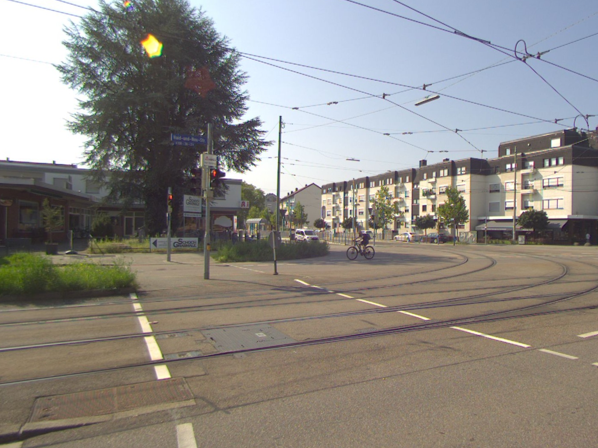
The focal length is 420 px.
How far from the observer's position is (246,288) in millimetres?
10600

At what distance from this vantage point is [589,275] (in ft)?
45.0

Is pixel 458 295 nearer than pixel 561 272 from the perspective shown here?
Yes

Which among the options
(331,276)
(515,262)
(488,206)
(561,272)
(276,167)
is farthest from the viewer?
(488,206)

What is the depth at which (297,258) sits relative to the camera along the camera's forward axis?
71.1 feet

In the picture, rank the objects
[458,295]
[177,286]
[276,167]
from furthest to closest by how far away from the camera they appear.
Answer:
[276,167] > [177,286] > [458,295]

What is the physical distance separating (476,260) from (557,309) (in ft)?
42.5

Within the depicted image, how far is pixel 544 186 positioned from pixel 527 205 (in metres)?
3.22

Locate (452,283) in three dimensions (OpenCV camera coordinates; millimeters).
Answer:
(4283, 1609, 11378)

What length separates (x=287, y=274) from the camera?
13.3 metres

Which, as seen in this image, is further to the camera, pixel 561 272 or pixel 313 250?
pixel 313 250

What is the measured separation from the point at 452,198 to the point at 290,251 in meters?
36.8

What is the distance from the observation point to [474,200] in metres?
63.4

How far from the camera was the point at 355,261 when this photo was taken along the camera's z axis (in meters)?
19.2

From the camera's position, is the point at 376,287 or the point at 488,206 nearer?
the point at 376,287

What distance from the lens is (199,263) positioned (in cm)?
1847

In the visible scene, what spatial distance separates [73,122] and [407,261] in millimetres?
24273

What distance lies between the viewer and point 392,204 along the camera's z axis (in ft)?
233

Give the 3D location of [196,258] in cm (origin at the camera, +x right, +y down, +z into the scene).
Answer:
(-503, 166, 2141)

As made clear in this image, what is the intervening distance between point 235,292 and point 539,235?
167ft

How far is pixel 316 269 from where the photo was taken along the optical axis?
15.1 metres

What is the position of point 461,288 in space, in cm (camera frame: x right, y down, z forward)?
(427, 163, 1072)

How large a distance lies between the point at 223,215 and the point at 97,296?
142 ft
